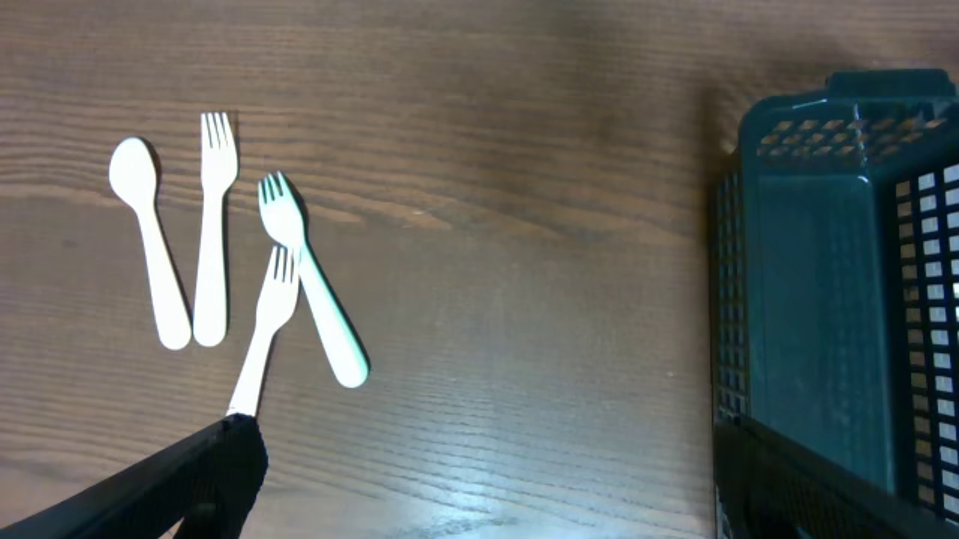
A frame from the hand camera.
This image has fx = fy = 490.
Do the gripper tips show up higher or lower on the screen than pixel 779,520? The gripper tips are higher in the picture.
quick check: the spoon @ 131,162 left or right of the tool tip Left, no doubt.
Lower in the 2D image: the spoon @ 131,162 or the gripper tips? The gripper tips are lower in the 2D image.
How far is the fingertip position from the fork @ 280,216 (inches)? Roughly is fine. 11 in from the fingertips.
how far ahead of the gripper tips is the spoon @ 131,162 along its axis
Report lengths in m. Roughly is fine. Approx. 0.28 m.
